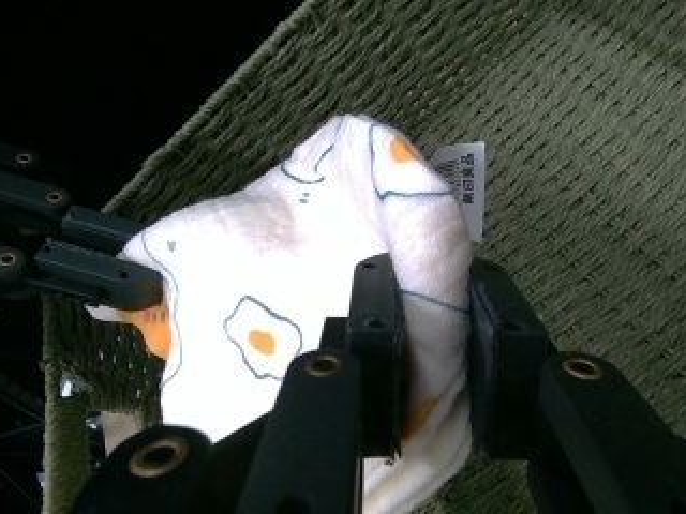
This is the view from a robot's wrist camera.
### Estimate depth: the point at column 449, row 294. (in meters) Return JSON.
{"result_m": 0.089}

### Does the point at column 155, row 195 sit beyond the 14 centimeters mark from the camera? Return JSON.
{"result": true}

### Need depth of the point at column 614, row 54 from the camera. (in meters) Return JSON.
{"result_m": 0.257}

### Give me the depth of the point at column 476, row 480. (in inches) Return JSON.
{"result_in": 8.4}

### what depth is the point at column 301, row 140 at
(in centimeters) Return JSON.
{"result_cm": 29.1}

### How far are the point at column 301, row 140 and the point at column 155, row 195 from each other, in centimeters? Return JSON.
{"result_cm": 9.1}

